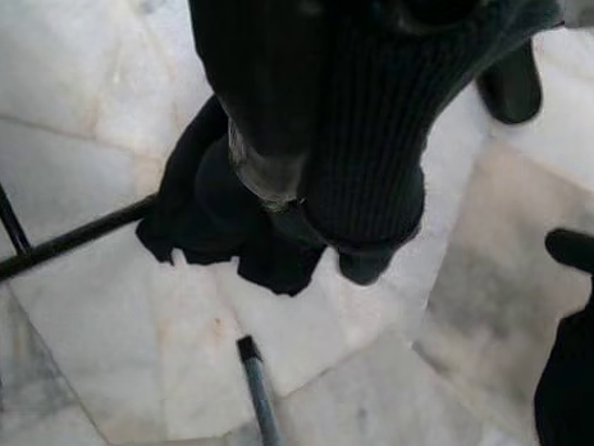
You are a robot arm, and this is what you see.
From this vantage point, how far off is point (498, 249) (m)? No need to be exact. ~0.66m
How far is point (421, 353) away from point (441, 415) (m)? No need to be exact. ~0.10m
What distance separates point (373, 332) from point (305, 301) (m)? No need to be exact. ~0.10m
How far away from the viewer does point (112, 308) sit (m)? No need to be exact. ~0.66m
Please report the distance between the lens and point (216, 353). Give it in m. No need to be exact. ~0.67m
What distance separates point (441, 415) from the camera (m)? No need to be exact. ~0.70m
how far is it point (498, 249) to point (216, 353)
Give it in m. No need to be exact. ~0.39m
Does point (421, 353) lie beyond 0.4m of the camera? yep
